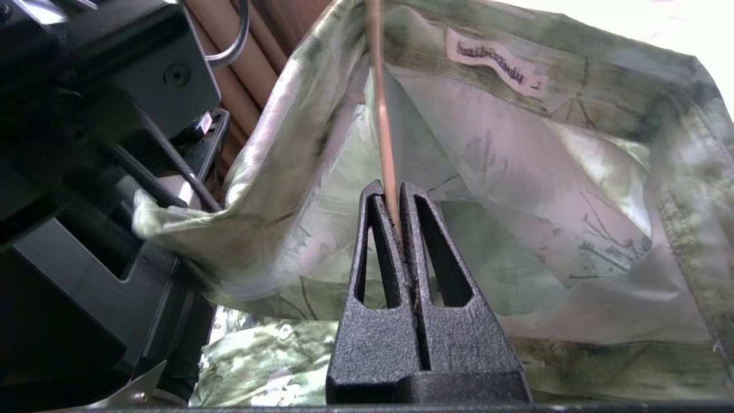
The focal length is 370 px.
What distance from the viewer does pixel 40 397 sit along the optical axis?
1.093 ft

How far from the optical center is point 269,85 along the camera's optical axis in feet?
4.677

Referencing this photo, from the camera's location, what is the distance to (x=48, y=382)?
34.3 centimetres

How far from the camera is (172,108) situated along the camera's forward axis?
0.473ft

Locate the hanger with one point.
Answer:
[381, 115]

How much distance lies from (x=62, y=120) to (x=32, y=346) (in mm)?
310

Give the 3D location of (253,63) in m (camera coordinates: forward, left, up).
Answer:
(1.375, 0.429, 0.541)

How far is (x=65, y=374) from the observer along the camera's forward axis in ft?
1.124

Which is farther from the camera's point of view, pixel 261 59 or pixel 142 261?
pixel 261 59

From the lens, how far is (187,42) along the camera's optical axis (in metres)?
0.134

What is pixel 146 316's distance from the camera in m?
0.384

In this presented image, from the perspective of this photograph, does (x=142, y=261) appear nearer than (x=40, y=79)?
No

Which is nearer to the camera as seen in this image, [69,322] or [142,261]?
[69,322]

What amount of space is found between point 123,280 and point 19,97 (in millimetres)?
305

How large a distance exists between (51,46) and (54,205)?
5.1 cm

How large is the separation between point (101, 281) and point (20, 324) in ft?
0.198

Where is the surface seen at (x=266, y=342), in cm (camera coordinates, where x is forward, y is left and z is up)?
(30.8, 8.5, -11.2)

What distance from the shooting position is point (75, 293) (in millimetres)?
304
